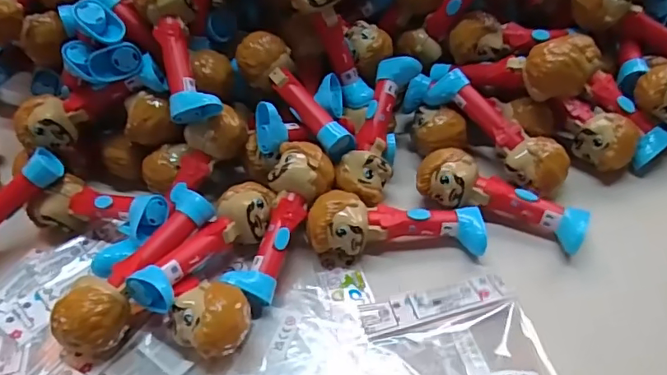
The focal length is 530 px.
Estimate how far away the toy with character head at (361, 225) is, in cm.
38.1
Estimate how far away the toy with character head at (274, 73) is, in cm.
42.1
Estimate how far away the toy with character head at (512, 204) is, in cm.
39.3
